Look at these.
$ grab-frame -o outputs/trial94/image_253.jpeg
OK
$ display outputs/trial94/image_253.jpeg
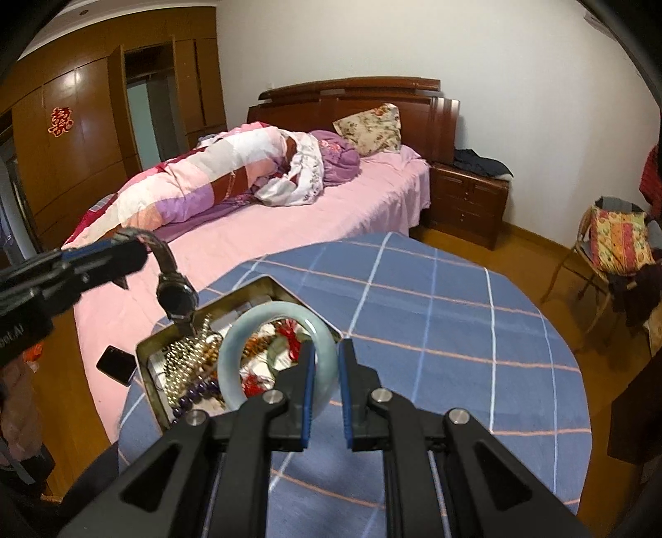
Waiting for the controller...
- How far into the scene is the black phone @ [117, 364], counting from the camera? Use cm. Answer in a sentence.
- Its depth is about 41.7 centimetres.
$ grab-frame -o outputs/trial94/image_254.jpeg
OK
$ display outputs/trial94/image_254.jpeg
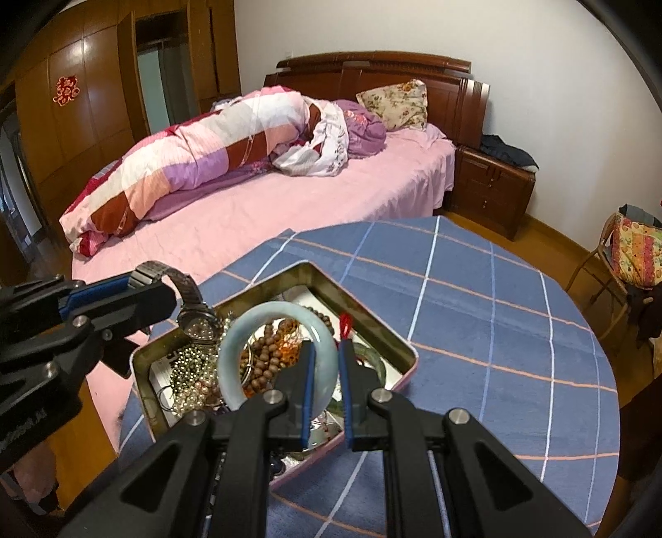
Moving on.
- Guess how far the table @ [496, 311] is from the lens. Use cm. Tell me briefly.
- Somewhere near 24.4 centimetres.
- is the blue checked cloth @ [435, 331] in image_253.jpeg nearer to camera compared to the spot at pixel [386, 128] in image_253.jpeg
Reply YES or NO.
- YES
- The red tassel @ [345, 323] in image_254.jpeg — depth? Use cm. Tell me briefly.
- About 21.6 centimetres.
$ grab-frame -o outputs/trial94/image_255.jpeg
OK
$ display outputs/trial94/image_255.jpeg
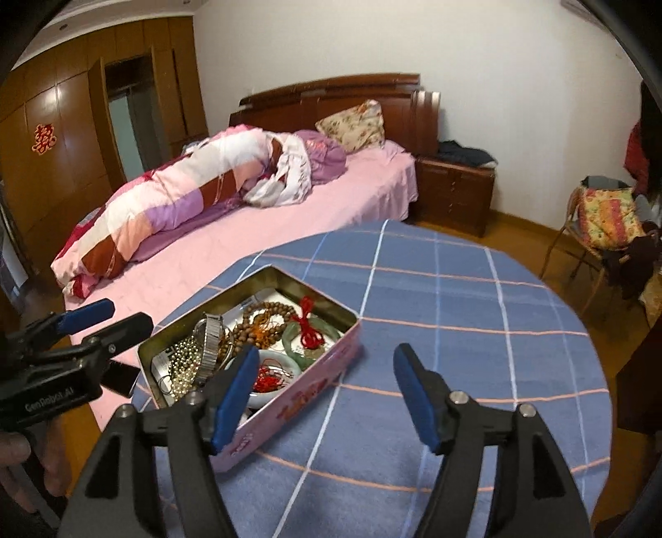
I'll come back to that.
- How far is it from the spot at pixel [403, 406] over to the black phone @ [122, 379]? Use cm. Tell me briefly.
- Best guess: 54.1 centimetres.
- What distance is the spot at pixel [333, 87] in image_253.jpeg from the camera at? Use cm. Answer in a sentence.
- I'd estimate 161.0 centimetres.
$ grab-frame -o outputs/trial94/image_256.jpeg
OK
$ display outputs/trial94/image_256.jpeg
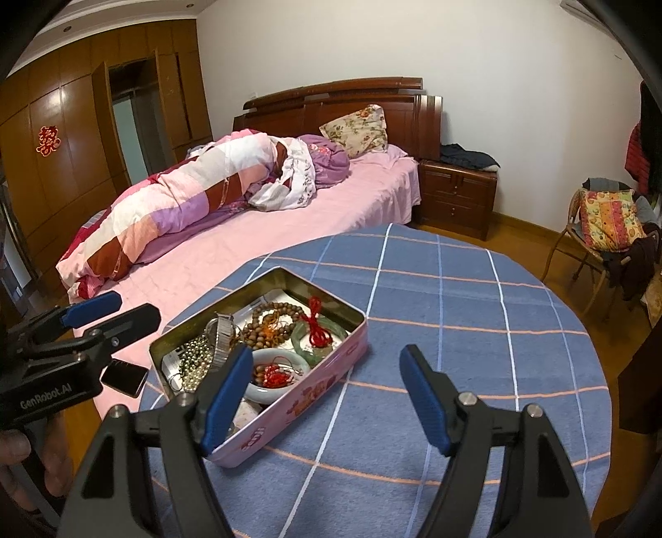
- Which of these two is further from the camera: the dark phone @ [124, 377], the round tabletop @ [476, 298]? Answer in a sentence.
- The dark phone is the farther one.
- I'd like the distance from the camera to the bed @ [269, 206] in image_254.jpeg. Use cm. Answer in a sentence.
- It's roughly 70.8 centimetres from the lens.
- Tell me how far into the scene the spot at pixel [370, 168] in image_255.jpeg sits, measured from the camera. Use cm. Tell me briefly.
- Approximately 129.1 centimetres.
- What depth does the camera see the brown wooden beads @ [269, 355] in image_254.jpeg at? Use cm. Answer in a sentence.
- The depth is 20.8 centimetres.
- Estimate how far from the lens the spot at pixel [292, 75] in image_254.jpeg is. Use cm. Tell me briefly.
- About 173.0 centimetres from the camera.
